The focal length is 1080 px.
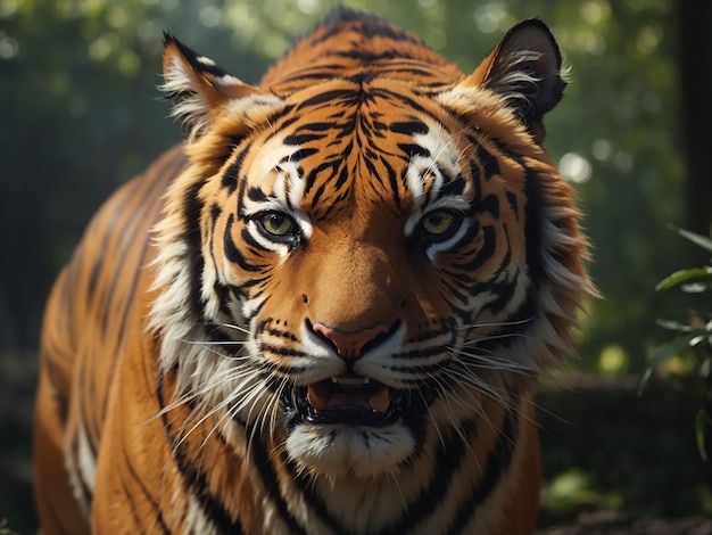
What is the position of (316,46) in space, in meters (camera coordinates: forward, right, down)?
(3.43, -0.12, -0.70)

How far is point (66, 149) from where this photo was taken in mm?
11617

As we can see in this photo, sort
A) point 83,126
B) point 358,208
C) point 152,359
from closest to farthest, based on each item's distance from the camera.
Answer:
1. point 358,208
2. point 152,359
3. point 83,126

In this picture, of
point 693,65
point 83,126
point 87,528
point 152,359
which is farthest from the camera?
point 83,126

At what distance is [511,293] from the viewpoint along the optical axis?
8.95 feet

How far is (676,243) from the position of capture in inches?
461

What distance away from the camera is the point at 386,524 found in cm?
280

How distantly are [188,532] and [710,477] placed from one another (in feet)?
12.7

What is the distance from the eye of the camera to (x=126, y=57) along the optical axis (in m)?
9.63

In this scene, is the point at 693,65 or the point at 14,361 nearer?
the point at 693,65

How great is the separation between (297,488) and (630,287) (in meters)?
8.87

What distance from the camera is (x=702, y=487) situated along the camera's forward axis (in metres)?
5.87

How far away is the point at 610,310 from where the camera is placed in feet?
35.0

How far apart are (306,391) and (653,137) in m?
11.4

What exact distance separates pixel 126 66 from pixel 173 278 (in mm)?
7487

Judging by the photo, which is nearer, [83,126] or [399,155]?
[399,155]

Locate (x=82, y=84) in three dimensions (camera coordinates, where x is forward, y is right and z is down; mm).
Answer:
(10602, -2680, -1788)

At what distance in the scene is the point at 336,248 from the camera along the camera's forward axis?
2479 mm

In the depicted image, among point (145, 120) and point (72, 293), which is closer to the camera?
point (72, 293)

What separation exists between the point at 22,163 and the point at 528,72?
976 centimetres

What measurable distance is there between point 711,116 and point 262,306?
15.4 feet

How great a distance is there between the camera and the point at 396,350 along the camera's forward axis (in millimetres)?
2375

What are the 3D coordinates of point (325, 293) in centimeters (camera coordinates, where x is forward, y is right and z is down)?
(237, -7, 6)
